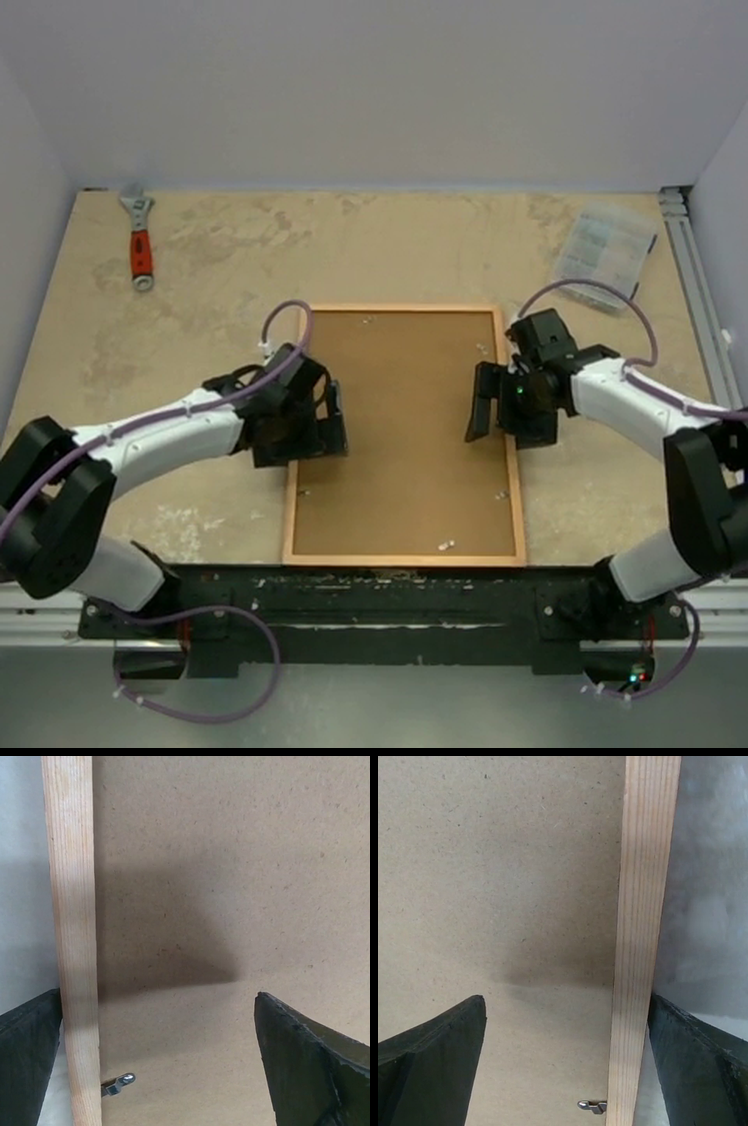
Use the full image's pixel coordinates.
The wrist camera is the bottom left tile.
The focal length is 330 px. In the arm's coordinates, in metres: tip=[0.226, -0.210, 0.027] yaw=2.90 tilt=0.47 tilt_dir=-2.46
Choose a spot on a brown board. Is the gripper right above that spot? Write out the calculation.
Brown board: at (277, 871)
Going straight down, the gripper lands at: (156, 990)
Offset right in the picture ≈ 0.055 m
Offset up in the picture ≈ 0.053 m
Picture right, in the arm's axes = (cos(yaw), sin(yaw)) = (cos(2.90), sin(2.90)) = (-0.971, 0.239)
Picture up, in the arm's axes = (-sin(yaw), cos(yaw)) = (-0.239, -0.971)
Move = offset right × picture right + offset up × picture up = 0.055 × (-0.971, 0.239) + 0.053 × (-0.239, -0.971) = (-0.066, -0.038) m
Target = tip + move = (0.226, -0.210) + (-0.066, -0.038) = (0.160, -0.248) m
Length of the move = √((-0.066)² + (-0.038)²) = 0.076 m
Lined up (within 0.02 m)? 0.076 ≥ 0.02, so no
